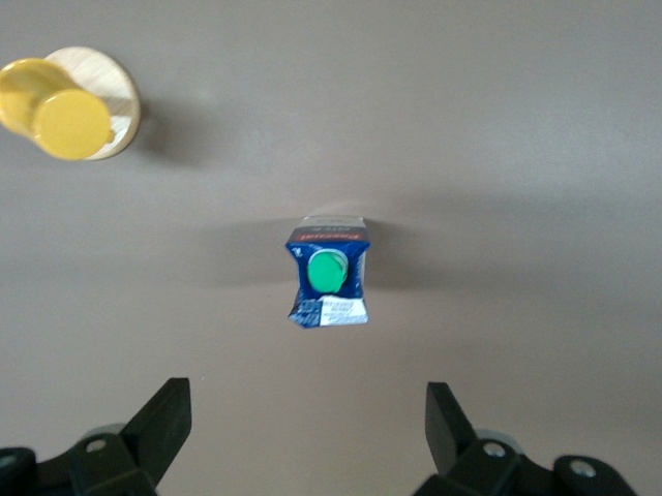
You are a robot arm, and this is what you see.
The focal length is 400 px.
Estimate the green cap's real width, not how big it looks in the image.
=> 3.2 cm
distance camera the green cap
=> 31.9 cm
